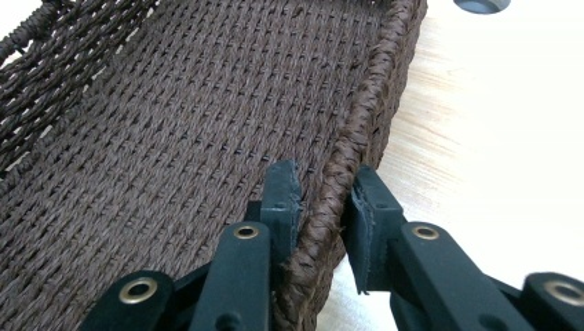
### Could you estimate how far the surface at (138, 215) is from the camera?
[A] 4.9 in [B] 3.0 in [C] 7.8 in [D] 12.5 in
[C]

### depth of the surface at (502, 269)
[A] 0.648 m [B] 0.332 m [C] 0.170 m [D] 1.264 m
[C]

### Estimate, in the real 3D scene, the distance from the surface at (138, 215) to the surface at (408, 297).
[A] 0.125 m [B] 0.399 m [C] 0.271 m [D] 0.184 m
[D]

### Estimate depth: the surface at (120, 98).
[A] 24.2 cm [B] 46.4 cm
[A]

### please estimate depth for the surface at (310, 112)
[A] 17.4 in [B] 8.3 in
[B]

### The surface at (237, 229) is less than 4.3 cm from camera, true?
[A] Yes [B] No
[B]

